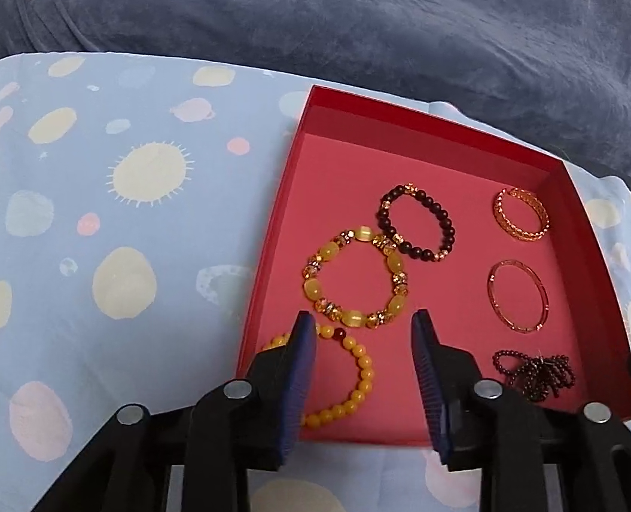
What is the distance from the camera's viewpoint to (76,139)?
264mm

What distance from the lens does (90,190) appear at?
0.785ft

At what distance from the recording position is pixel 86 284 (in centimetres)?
20.2

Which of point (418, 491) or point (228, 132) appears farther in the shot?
point (228, 132)

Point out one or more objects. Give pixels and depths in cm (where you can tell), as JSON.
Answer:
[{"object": "gold chain cuff", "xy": [521, 214]}, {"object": "chunky amber bracelet", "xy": [356, 281]}, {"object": "thin gold bangle", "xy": [518, 294]}, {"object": "red tray", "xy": [588, 284], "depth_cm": 22.9}, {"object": "small yellow bead bracelet", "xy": [347, 386]}, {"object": "pale blue spotted cloth", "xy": [63, 254], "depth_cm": 20.8}]

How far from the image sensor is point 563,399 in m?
0.203

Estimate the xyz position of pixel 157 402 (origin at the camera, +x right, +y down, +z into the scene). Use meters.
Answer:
(-0.087, 0.080, 0.175)

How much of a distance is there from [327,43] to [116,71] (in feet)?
1.603

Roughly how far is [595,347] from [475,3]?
102.0cm

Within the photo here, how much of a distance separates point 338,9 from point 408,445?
0.775 meters

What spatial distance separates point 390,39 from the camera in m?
0.666

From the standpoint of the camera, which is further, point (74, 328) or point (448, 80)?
point (448, 80)

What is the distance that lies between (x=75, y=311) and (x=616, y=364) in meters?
0.355

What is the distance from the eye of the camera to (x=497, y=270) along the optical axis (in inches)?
10.17

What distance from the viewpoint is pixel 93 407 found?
6.46 inches

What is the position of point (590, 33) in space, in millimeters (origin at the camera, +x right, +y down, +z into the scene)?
(894, -731, 792)

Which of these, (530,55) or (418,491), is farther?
(530,55)

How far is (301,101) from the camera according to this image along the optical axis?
334 mm
